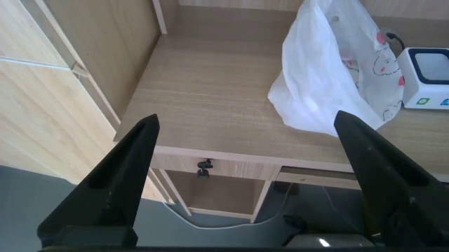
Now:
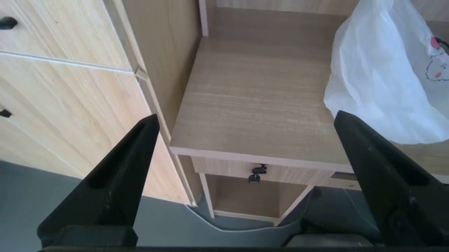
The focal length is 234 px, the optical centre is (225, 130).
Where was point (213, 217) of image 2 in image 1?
[190, 214]
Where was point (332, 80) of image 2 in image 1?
[279, 76]
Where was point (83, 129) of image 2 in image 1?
[44, 127]
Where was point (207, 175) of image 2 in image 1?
[167, 171]
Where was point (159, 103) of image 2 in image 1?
[108, 99]
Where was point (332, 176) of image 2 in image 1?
[281, 170]
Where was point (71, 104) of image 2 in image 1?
[24, 101]
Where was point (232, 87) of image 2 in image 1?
[183, 84]
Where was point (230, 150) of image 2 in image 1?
[172, 144]
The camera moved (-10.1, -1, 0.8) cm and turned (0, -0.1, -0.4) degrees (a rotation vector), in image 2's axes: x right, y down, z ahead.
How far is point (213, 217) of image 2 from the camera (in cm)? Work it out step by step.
In image 1: (190, 214)
Lens distortion: small
With the camera's turn undone = (190, 214) rotated by (0, 0.1, 0.4) degrees = (190, 214)
Disparity in x = 190 − 213 = -23 px
Pixels from centre = 190 − 225 = -35 px
Depth = (focal length × move right − pixels from centre × move ahead) / disparity = (234 × (-10.1) − (-35) × 0.8) / (-23) = (-2363.4 − (-28)) / (-23) = -2335.4 / (-23) = 101.5 cm
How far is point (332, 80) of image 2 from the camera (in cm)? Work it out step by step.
In image 1: (279, 76)
Lens distortion: small
With the camera's turn undone = (279, 76) rotated by (0, 0.1, 0.4) degrees = (280, 76)
Disparity in x = 280 − 332 = -52 px
Pixels from centre = 280 − 225 = 55 px
Depth = (focal length × move right − pixels from centre × move ahead) / disparity = (234 × (-10.1) − 55 × 0.8) / (-52) = (-2363.4 − 44) / (-52) = -2407.4 / (-52) = 46.3 cm
